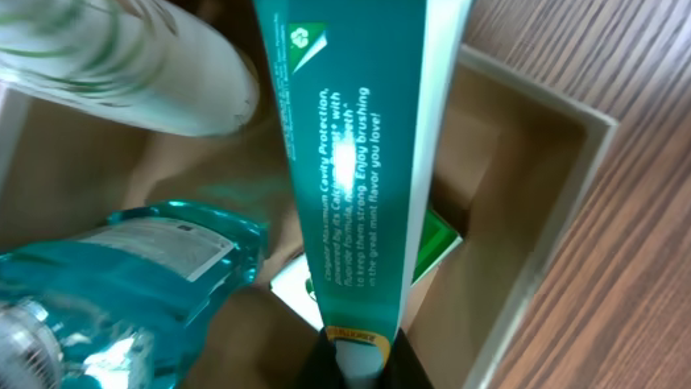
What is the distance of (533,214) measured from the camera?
0.522ft

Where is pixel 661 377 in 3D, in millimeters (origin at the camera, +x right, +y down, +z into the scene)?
(193, 112, 250)

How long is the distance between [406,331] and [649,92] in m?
0.19

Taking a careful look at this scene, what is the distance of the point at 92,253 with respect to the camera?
5.49 inches

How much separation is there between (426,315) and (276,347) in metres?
0.09

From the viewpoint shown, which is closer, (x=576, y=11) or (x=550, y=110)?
(x=550, y=110)

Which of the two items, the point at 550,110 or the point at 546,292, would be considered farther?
the point at 546,292

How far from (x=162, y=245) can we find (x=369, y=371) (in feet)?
0.38

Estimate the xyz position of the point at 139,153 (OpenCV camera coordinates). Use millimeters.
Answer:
(-111, -22, 235)

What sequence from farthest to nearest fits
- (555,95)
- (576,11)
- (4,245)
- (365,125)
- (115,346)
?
(576,11)
(4,245)
(555,95)
(115,346)
(365,125)

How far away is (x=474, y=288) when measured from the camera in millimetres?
186

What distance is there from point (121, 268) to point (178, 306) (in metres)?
0.02

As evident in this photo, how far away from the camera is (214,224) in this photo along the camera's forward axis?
21.0 centimetres

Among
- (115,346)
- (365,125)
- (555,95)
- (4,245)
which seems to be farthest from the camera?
(4,245)

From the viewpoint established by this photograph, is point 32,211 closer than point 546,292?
Yes

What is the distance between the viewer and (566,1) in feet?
0.74

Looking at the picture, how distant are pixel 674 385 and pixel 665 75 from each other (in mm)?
187

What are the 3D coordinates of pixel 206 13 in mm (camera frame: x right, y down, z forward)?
(-73, -95, 228)

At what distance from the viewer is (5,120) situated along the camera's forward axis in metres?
0.15

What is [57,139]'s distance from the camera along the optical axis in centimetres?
17.7

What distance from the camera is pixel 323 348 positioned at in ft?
0.26

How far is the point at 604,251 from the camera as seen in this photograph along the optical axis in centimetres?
24.2

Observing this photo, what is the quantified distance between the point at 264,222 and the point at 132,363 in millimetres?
131
